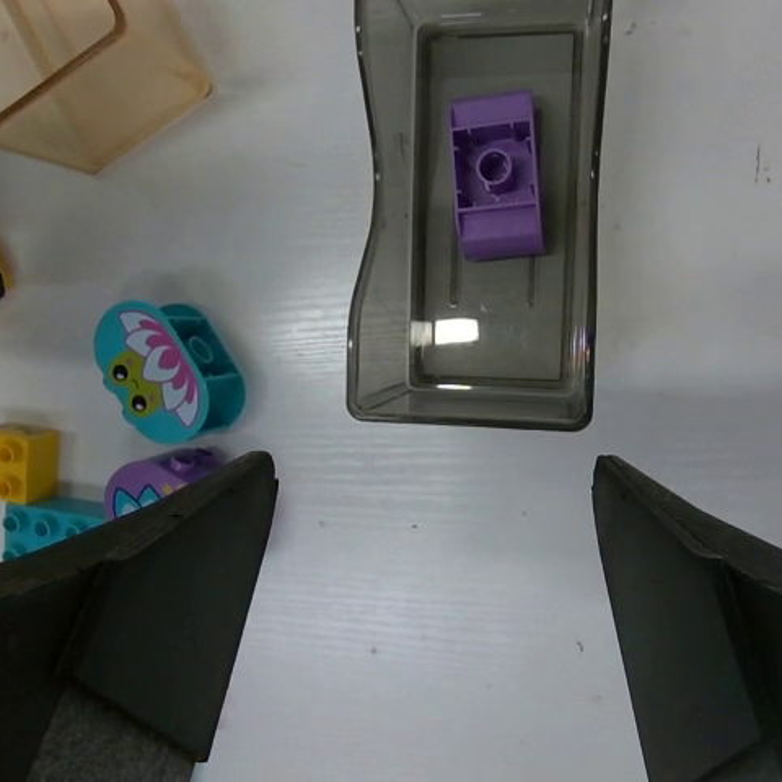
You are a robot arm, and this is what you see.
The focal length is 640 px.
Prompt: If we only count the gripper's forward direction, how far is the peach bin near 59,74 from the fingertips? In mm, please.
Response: 142 millimetres

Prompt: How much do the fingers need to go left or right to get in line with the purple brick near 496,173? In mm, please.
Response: Right 20 millimetres

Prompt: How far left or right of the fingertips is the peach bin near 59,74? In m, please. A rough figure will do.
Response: Left 0.13 metres

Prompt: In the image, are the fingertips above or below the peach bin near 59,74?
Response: Below

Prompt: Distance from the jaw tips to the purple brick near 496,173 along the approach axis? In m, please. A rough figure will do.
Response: 0.14 metres

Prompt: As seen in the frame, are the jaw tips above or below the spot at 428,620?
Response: Above

